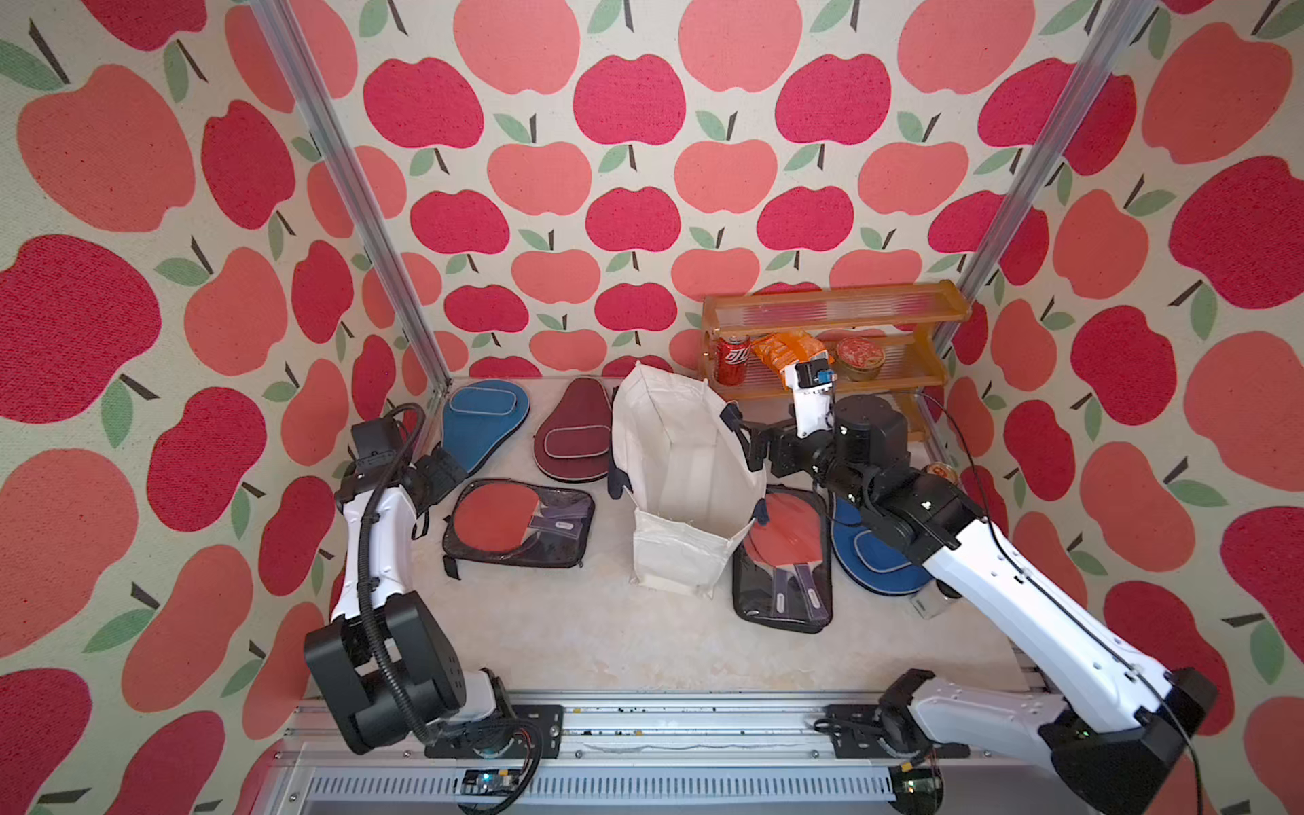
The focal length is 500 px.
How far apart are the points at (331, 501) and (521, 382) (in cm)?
49.0
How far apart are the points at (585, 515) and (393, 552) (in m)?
0.491
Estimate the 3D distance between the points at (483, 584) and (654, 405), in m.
0.465
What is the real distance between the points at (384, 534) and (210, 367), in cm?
34.1
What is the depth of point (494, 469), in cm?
106.2
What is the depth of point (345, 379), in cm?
89.4
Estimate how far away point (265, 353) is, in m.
0.705
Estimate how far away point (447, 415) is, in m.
1.109
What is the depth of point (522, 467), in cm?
106.0
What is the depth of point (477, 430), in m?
1.097
